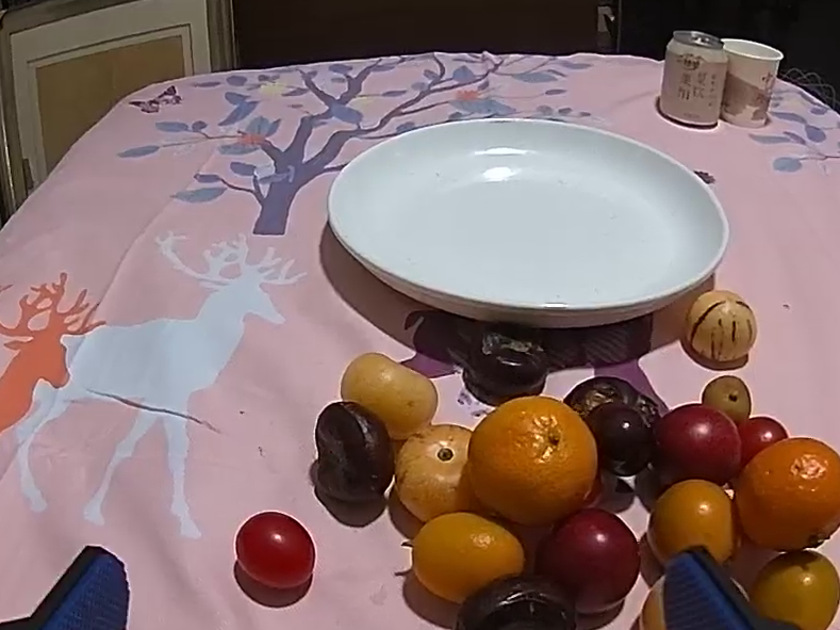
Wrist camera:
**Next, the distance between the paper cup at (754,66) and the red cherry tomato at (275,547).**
24.9 inches

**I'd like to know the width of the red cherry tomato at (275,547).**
1.2 inches

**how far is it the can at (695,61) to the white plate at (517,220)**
12.1 inches

